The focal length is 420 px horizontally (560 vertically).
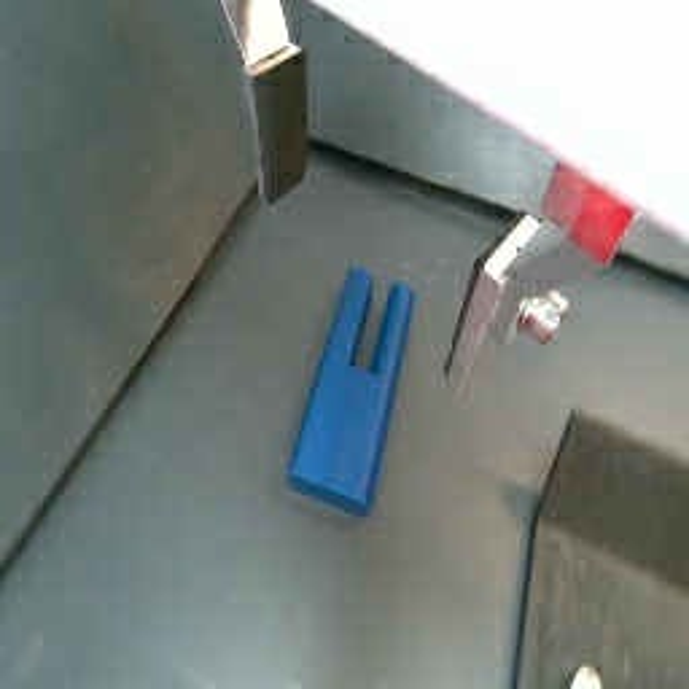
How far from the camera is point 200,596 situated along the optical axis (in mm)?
180

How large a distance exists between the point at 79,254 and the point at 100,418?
0.063m

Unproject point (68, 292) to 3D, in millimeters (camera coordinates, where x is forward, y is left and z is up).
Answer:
(201, 129, 20)

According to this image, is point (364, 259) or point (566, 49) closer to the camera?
point (566, 49)

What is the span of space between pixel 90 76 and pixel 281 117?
0.130m

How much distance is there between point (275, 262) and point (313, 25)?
13.7cm

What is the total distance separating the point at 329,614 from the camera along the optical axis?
0.177 metres

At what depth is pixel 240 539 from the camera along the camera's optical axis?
0.190 m

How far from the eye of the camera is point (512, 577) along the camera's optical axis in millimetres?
185

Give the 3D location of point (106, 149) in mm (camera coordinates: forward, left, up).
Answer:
(218, 120, 77)

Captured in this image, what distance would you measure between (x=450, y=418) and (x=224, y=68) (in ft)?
0.716

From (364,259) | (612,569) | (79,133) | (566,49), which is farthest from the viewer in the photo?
(364,259)

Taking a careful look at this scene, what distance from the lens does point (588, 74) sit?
0.062 metres

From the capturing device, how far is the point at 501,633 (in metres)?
0.175

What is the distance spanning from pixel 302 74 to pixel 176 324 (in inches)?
5.38

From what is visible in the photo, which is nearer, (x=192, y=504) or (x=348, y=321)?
(x=192, y=504)

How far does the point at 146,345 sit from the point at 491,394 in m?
0.186

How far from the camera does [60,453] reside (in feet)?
0.638

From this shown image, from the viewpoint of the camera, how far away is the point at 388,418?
0.208 meters

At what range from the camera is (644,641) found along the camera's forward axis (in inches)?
6.60

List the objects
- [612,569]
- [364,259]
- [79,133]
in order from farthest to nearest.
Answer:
[364,259] → [79,133] → [612,569]

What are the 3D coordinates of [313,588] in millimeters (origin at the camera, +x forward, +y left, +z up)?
(182, 10, -78)

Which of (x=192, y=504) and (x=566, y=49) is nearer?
(x=566, y=49)
